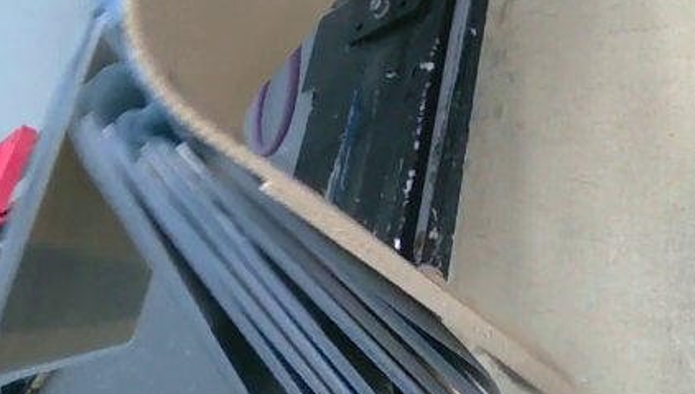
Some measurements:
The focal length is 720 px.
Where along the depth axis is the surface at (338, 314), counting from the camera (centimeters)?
9.4 centimeters

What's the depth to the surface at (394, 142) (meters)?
0.410 meters

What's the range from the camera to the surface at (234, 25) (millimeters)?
123 millimeters

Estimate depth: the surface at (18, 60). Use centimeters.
296.1 centimeters

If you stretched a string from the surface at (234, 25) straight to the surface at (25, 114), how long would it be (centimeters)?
308.3 centimeters

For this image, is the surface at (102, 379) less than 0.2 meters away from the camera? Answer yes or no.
no

